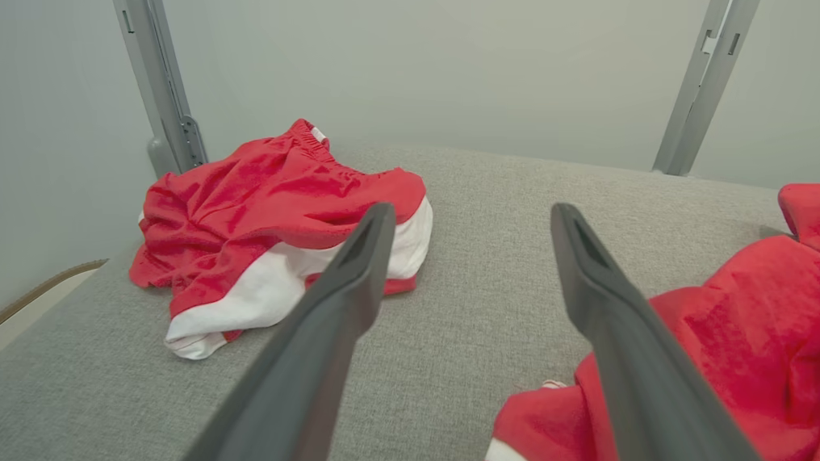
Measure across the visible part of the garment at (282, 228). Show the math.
Real size ≈ 21.8 cm
Endpoints: (130, 279), (422, 182)
Apparent size = sqrt((422 - 130)^2 + (279 - 182)^2) = 308 px
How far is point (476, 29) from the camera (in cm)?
67.1
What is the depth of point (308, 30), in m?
0.704
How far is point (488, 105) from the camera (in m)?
0.735
